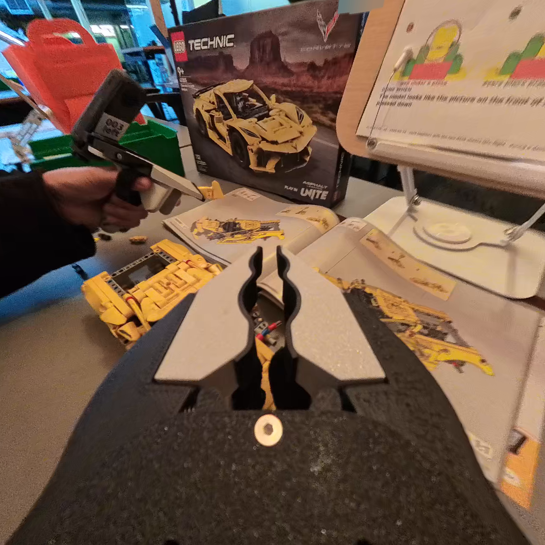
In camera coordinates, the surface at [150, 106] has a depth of 1329mm.
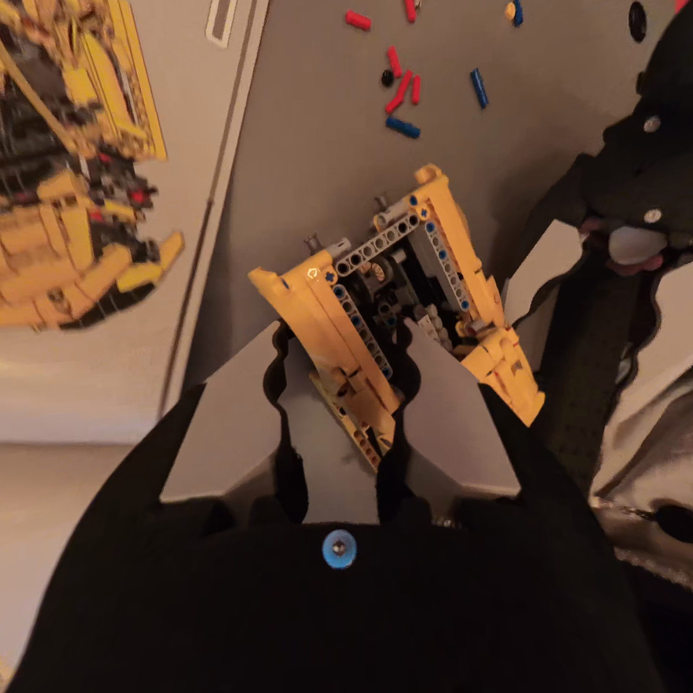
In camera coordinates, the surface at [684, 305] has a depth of 144mm.
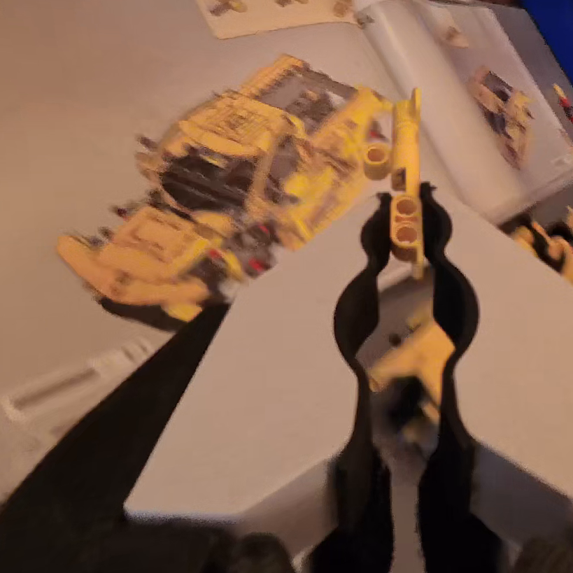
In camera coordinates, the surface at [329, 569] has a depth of 217mm.
